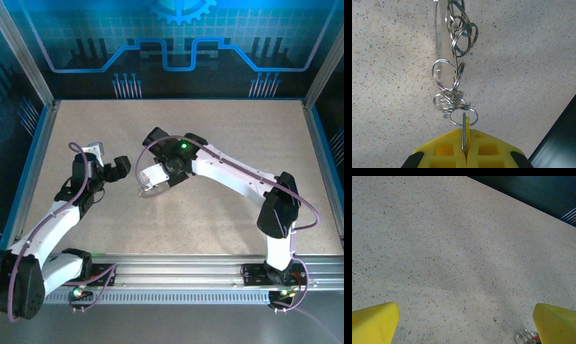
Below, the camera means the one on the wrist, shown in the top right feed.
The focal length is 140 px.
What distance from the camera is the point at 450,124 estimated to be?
11.61 inches

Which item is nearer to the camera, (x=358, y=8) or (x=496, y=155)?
(x=496, y=155)

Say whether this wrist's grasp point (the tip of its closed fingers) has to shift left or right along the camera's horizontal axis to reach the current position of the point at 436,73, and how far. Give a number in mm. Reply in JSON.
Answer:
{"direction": "left", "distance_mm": 49}

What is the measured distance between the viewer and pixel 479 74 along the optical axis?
0.897 feet

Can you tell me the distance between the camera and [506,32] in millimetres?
258

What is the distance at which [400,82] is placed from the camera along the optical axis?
0.220 m

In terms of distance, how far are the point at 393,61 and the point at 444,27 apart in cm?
9.3

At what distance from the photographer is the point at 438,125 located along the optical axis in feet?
0.932

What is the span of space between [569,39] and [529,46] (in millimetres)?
131

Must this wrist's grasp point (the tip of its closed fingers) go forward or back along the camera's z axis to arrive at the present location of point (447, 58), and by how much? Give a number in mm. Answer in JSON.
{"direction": "forward", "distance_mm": 141}

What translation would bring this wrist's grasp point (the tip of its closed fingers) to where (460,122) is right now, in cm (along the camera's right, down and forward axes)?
(-1.0, 4.9, 21.2)

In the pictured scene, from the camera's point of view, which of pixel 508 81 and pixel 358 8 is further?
pixel 508 81

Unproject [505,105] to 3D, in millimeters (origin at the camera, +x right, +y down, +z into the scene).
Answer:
(101, 51, 340)

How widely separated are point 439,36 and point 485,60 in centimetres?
9.9

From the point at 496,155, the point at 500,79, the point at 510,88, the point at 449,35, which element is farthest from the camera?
the point at 510,88

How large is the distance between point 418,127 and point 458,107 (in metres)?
0.087

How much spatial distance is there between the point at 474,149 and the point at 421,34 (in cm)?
18.8

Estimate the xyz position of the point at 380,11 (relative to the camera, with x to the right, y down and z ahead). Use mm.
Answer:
(-108, -95, 174)

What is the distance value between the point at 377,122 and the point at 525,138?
42.2 centimetres

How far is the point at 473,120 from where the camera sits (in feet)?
1.041

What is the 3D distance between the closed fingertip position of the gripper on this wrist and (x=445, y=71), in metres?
0.164

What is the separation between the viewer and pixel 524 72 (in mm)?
320

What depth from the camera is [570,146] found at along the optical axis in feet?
1.466

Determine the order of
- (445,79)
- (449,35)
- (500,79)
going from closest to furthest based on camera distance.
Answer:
(449,35) < (445,79) < (500,79)

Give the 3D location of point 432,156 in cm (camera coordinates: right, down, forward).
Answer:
(-1.4, 3.1, 6.0)

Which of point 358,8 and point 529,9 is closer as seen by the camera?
point 358,8

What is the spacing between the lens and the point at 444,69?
0.240 m
